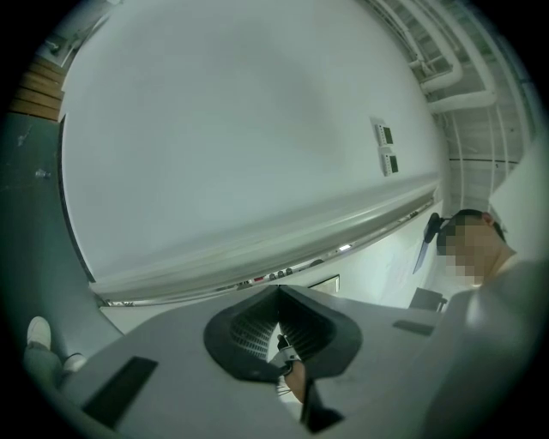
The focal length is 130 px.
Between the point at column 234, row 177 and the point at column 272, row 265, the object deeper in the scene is the point at column 272, row 265.
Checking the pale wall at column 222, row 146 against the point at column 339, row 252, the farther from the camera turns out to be the point at column 339, row 252.
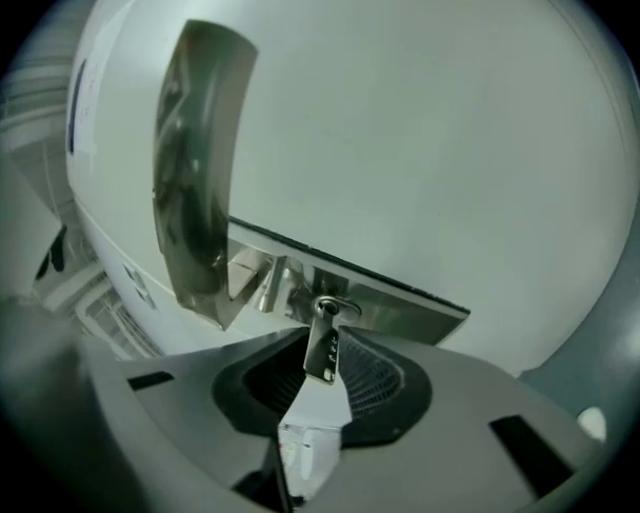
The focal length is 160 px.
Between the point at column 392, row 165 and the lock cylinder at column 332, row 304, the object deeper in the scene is the lock cylinder at column 332, row 304.
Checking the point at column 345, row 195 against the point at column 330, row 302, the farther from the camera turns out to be the point at column 330, row 302.
